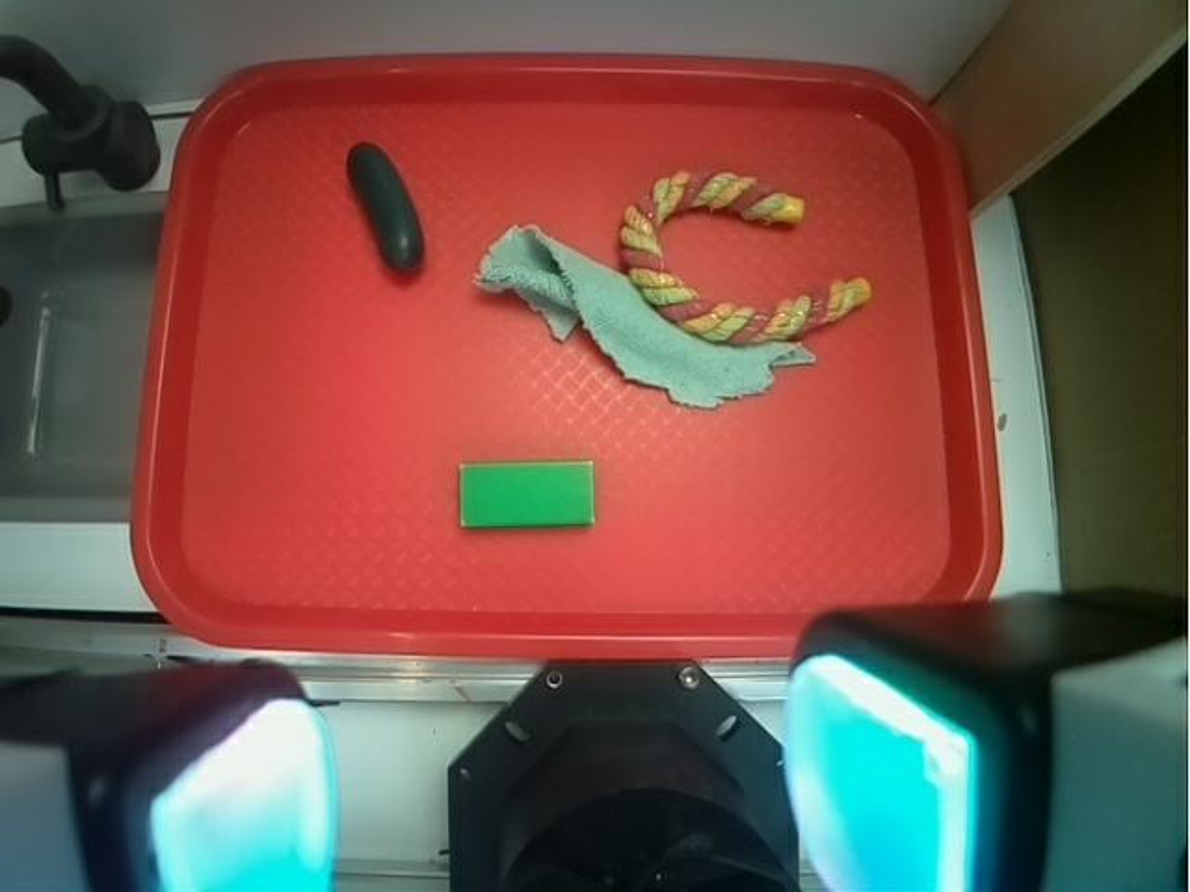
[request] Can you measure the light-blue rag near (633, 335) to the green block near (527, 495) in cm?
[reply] About 8.8cm apart.
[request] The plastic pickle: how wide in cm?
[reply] My estimate is 2.2cm.
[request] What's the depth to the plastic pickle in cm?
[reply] I'd estimate 28.6cm.
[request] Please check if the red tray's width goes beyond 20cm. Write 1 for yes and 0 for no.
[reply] 1
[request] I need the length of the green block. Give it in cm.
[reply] Roughly 6.0cm at its longest.
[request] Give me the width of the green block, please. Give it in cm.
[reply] Just about 2.9cm.
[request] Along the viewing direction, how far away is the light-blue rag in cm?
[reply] It's 28.3cm away.
